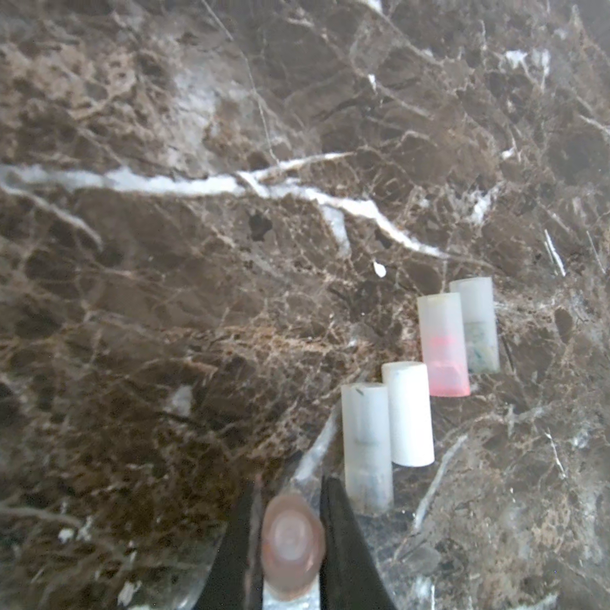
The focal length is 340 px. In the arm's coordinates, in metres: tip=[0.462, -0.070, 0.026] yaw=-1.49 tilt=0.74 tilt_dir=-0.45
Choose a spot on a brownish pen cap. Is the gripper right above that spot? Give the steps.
Brownish pen cap: pixel (293, 544)
Going straight down, the gripper lands at: (274, 485)
Offset right in the image ≈ -0.008 m (as if seen from straight overhead; perspective puts the point's pixel right of the landing spot)
Offset up in the image ≈ -0.001 m
Image right, in the arm's axes = (cos(yaw), sin(yaw)) = (cos(-1.49), sin(-1.49)) = (0.081, -0.997)
Image up, in the arm's axes = (-sin(yaw), cos(yaw)) = (0.997, 0.081)
Move = offset right × image right + offset up × image up = -0.008 × (0.081, -0.997) + (-0.001) × (0.997, 0.081) = (-0.002, 0.008) m
Target = tip + move = (0.462, -0.070) + (-0.002, 0.008) = (0.460, -0.062) m
Distance to move = √((-0.002)² + 0.008²) = 0.008 m
Lined up (within 0.02 m)? 0.008 < 0.02, so yes
